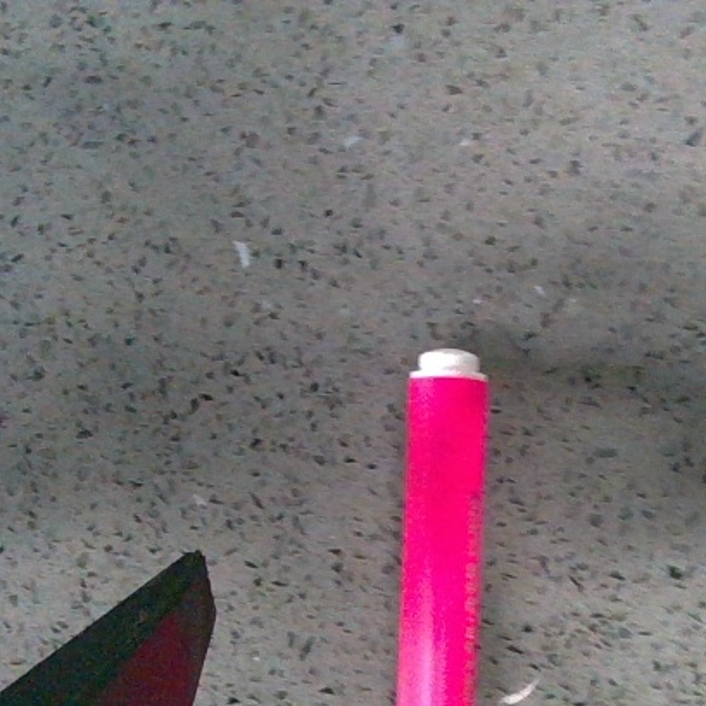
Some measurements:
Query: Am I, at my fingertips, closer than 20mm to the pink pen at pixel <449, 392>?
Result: no
